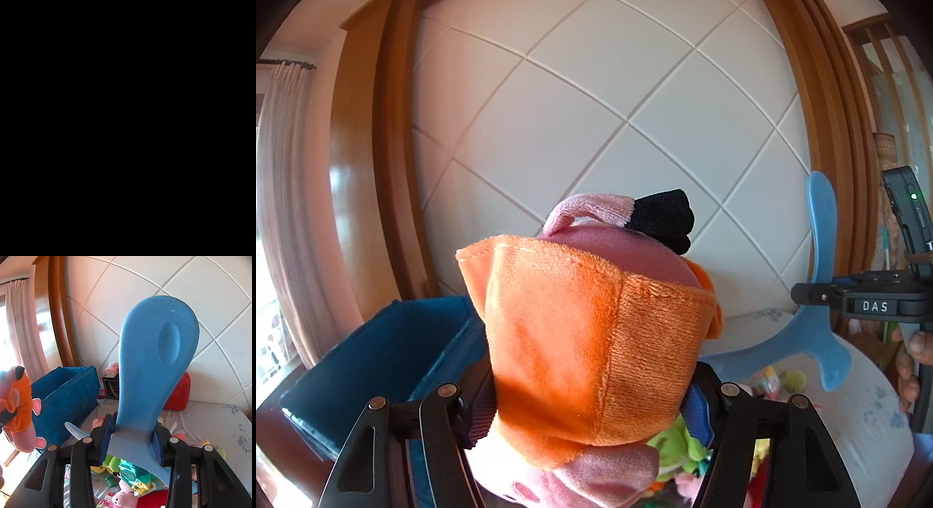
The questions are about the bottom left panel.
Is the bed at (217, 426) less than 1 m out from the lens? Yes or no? Yes.
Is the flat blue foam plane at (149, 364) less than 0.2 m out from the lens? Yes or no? Yes.
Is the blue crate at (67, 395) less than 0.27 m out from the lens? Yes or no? No.
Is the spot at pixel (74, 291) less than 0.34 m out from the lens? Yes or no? No.
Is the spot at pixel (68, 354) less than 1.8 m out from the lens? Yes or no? Yes.
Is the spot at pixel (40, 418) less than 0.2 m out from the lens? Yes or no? No.
